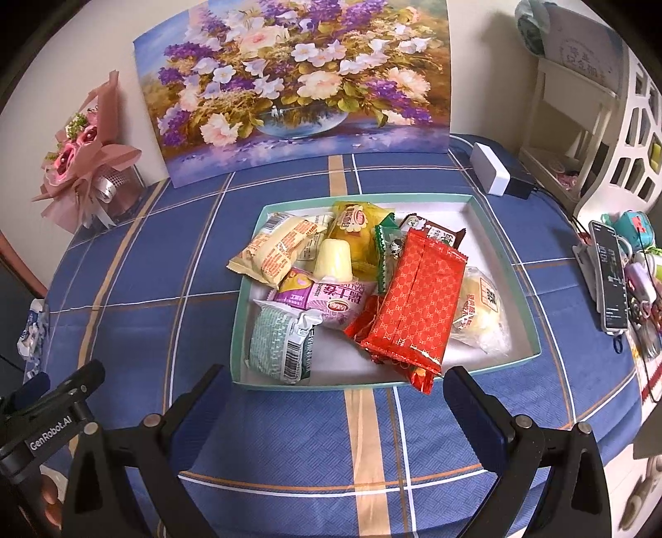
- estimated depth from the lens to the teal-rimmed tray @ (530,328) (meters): 0.201
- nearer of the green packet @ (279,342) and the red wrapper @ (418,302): red wrapper
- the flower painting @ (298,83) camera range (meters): 0.328
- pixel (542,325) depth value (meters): 0.222
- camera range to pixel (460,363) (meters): 0.216
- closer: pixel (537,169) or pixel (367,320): pixel (367,320)
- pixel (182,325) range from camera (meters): 0.269
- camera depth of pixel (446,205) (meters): 0.317
